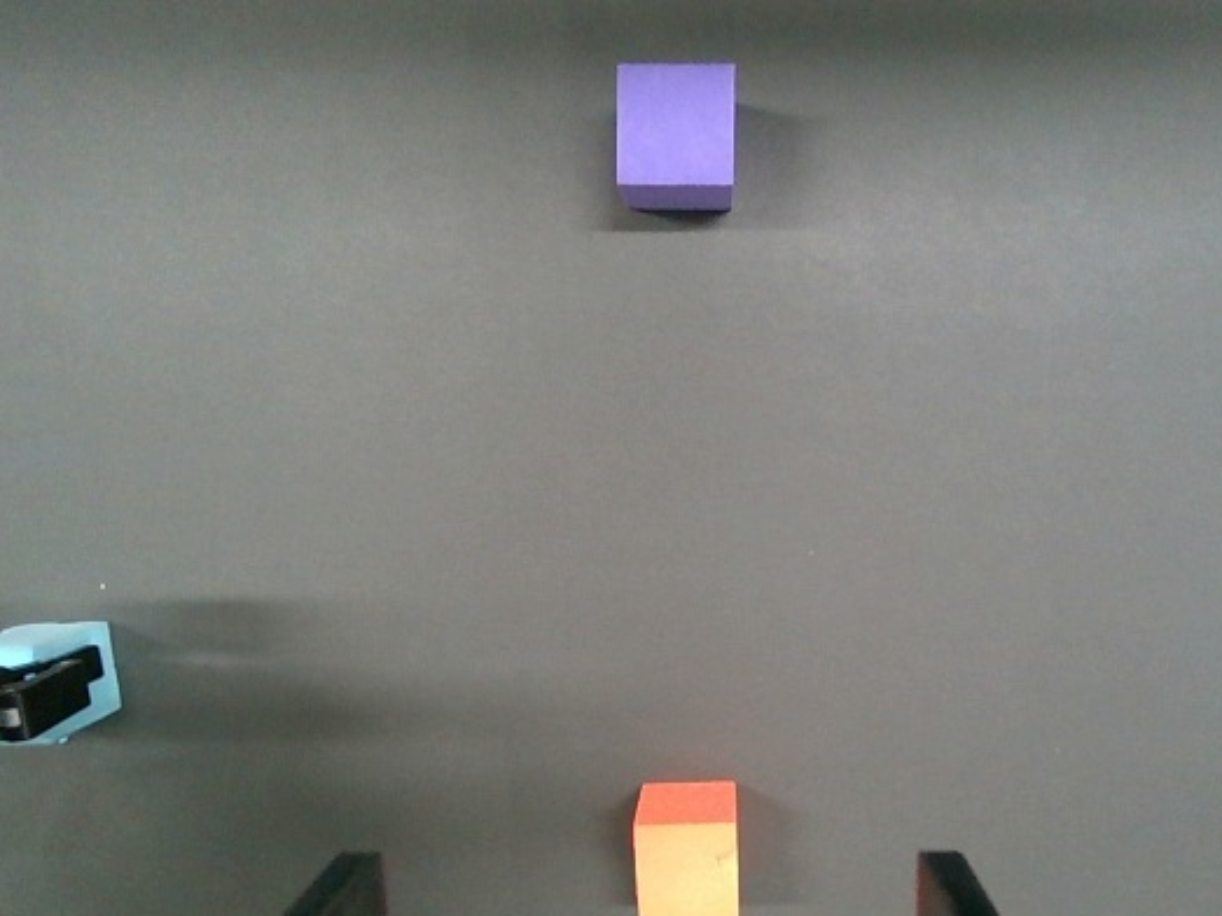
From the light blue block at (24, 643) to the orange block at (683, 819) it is 402mm.
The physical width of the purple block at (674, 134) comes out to 60mm.
